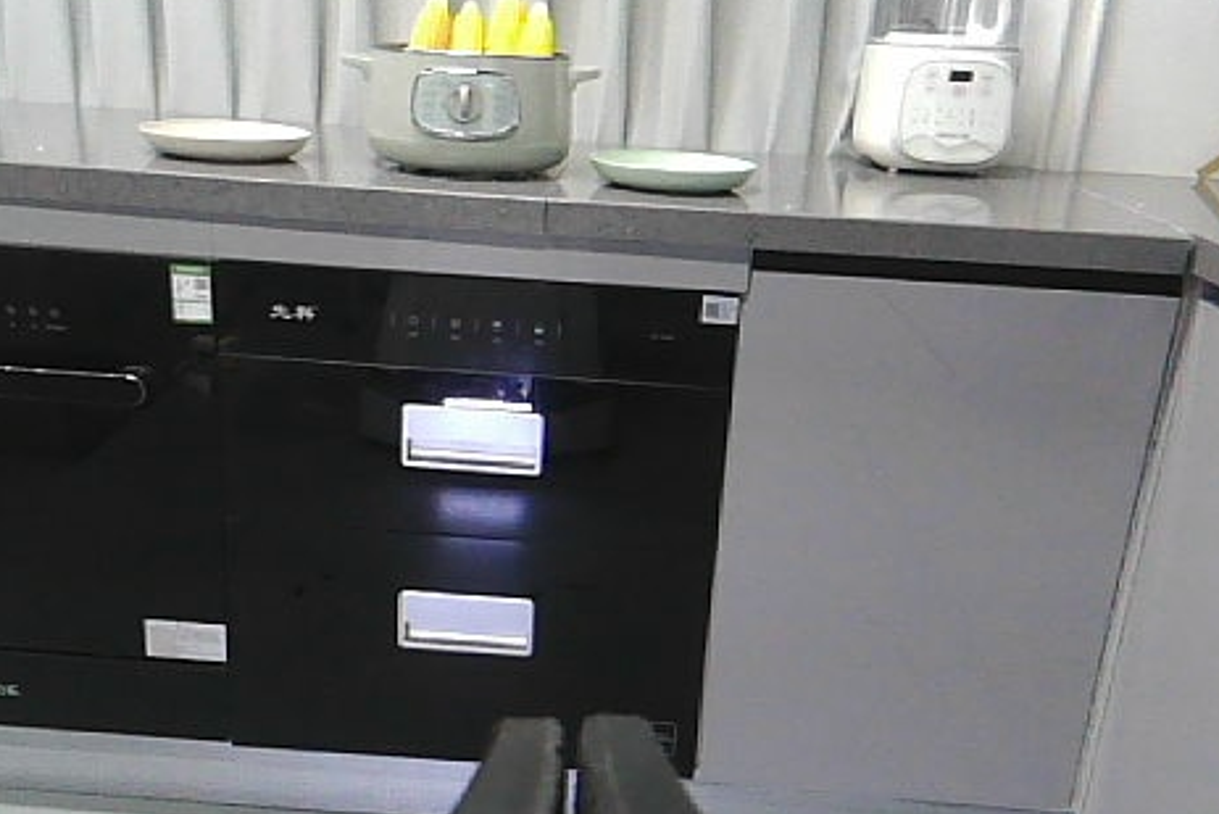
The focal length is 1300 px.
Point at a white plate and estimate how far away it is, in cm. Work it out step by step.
Location: (204, 140)
Edges: (148, 139), (306, 139)
Span in the image = 306 - 148 = 158 px
Physical span ≈ 17.8 cm
Depth = focal length · physical span / span in the image = 1300 · 17.8 / 158 = 146.5 cm
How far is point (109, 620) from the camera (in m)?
1.614
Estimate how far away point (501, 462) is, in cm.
151.6
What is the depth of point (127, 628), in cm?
161.6
